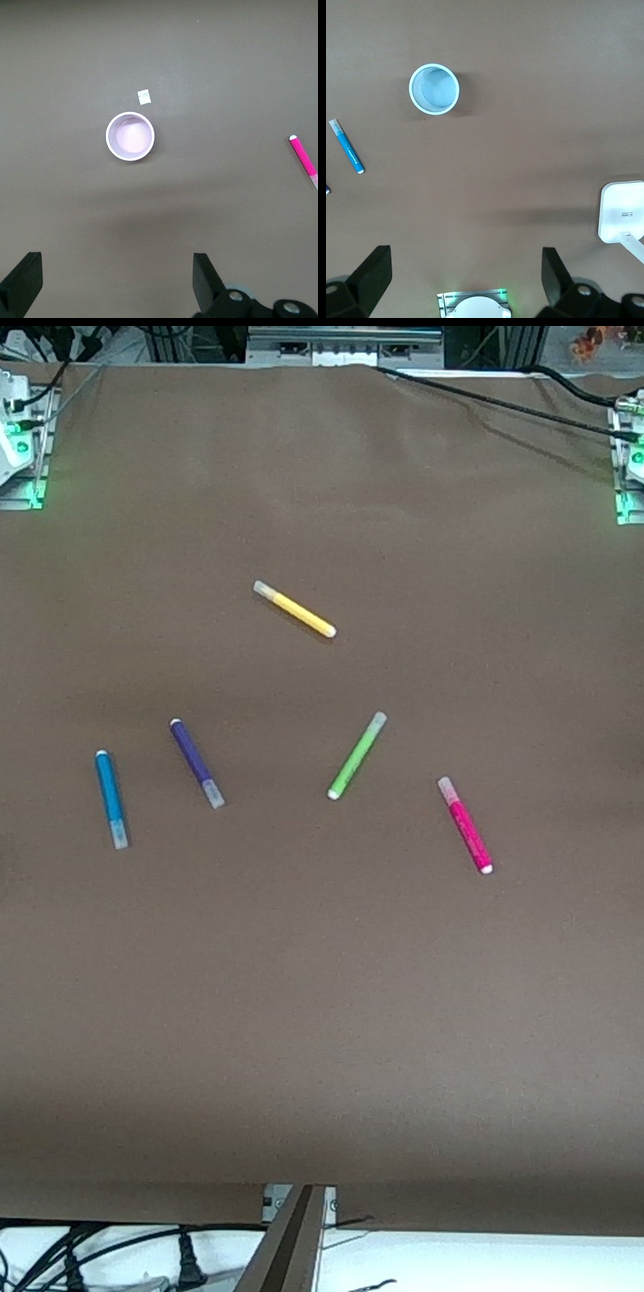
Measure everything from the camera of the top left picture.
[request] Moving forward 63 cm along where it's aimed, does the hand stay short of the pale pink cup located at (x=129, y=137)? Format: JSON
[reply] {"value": false}
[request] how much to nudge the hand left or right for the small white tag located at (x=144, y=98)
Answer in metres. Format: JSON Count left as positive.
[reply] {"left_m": -0.032}
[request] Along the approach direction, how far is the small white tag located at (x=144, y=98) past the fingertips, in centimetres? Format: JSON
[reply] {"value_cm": 41.1}
